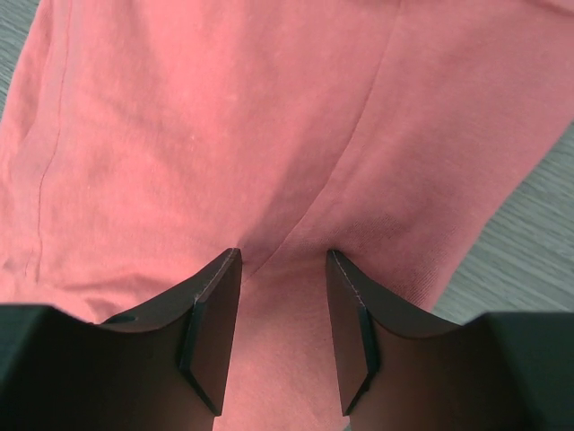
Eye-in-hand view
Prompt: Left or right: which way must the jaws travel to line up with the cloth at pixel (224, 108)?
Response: left

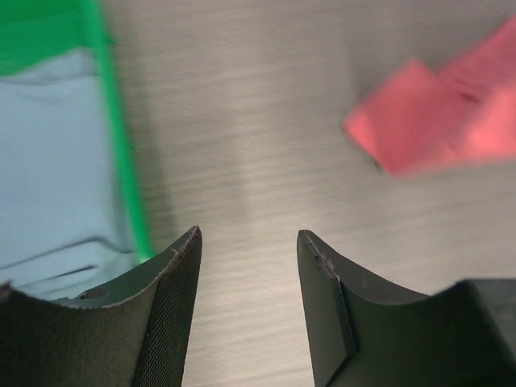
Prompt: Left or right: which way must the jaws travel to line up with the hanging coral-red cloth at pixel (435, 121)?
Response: right

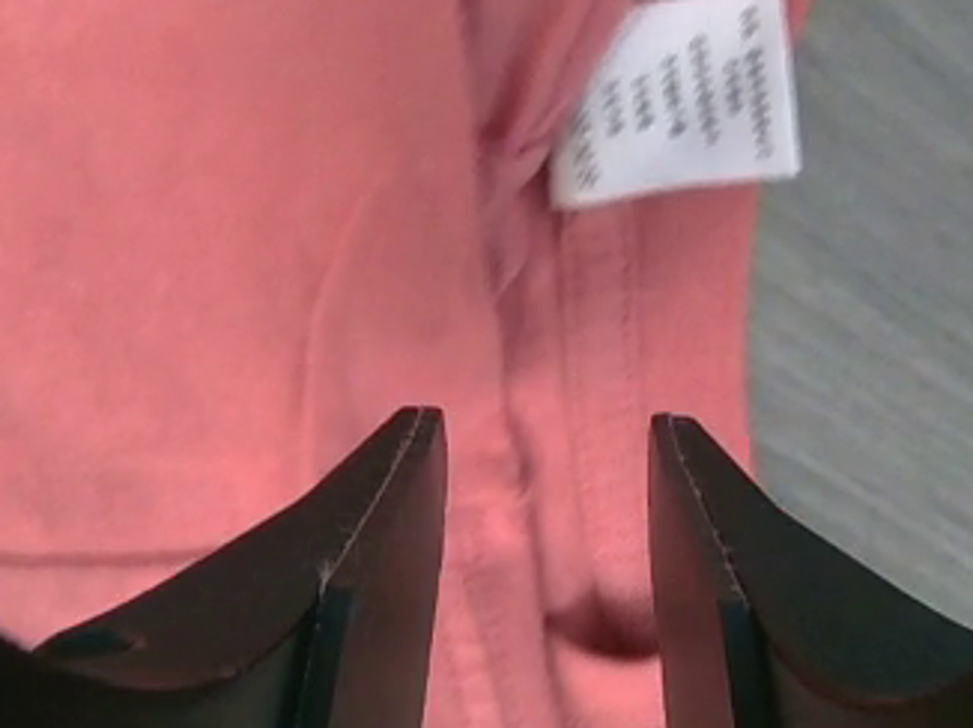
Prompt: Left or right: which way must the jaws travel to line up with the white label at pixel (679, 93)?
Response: right

